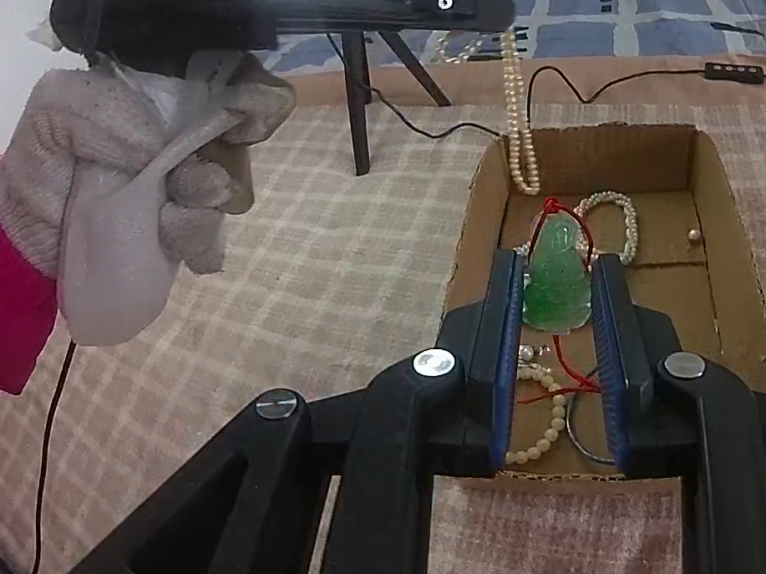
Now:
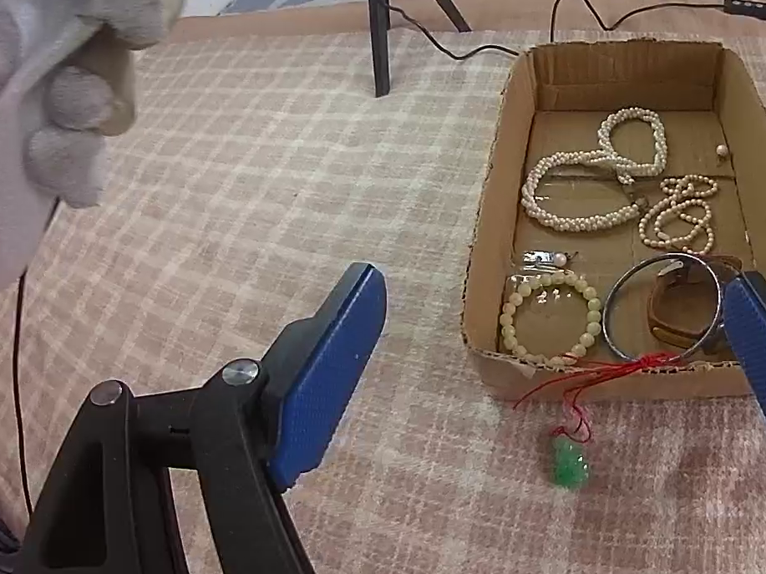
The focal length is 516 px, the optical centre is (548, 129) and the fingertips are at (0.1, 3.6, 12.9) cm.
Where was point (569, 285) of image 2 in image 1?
[535, 380]
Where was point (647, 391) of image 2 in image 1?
[605, 487]
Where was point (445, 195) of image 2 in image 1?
[420, 284]
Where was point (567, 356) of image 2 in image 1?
[531, 450]
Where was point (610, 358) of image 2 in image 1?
[573, 453]
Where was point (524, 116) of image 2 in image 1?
[497, 201]
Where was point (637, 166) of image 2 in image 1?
[607, 255]
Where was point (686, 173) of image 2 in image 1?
[656, 261]
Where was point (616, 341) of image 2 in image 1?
[579, 437]
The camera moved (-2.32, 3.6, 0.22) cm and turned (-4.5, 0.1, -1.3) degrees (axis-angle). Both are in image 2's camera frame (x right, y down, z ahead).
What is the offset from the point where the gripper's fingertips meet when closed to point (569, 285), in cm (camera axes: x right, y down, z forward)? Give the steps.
Match in image 1: (535, 380)
Lens distortion: too large to triangulate
Depth ≈ 29.5 cm
Right of the camera ≈ 1.2 cm
Down from the camera ≈ 9.2 cm
Offset = (right, down, depth) - fingertips = (1.2, 9.2, 29.5) - (0.1, 3.6, 12.9) = (1.1, 5.6, 16.6) cm
Would the fingertips close on that exact spot? no
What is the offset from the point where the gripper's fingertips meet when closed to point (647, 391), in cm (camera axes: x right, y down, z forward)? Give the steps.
Match in image 1: (605, 487)
Lens distortion: noticeable, but triangulation still works here
Without the rotation = (605, 487) rotated by (4.5, -0.1, 1.3) degrees = (594, 431)
Disparity in x = 594 - 647 = -53 px
Pixels from centre = 594 - 548 = 46 px
Depth = (focal length · move right - pixels from centre · move ahead) / disparity = (516 · (-2.32) - 46 · 0.22) / (-53) = (-1197.12 - 10.12) / (-53) = -1207.24 / (-53) = 22.8 cm
Right of the camera ≈ 4.9 cm
Down from the camera ≈ 12.9 cm
Offset = (right, down, depth) - fingertips = (4.9, 12.9, 22.8) - (0.1, 3.6, 12.9) = (4.8, 9.3, 9.9) cm
Would the fingertips close on that exact spot? no
